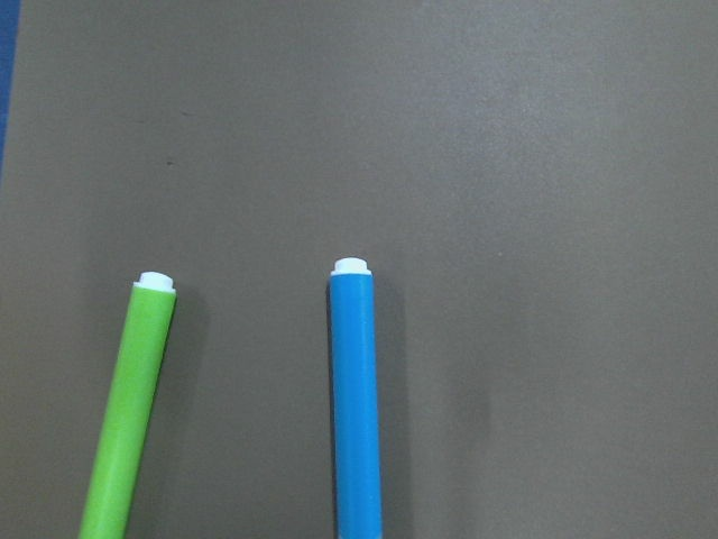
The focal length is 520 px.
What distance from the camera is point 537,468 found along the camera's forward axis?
191mm

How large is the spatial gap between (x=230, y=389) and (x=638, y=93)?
19.8 centimetres

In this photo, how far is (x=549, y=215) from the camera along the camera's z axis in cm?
20.1

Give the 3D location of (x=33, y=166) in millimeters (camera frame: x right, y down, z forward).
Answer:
(-134, -41, 212)

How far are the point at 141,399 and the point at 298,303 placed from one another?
0.066 m

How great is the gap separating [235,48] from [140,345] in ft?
0.409

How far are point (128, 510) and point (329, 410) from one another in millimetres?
81

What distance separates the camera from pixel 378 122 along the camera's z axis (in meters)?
0.208

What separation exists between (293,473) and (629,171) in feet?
0.571

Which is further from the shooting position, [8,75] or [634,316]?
[8,75]

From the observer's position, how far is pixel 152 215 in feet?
0.680

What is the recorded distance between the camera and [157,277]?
19.5 cm

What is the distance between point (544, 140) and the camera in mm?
205

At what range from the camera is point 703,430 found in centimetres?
19.1

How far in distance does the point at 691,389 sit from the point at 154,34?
25.5 cm

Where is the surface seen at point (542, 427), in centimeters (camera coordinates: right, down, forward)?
(6.8, 5.9, 19.3)

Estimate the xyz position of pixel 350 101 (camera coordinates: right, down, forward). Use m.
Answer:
(-0.004, -0.067, 0.210)

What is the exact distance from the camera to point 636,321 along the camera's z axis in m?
0.196

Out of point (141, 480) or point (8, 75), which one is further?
point (8, 75)

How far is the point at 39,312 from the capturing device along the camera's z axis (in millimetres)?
204
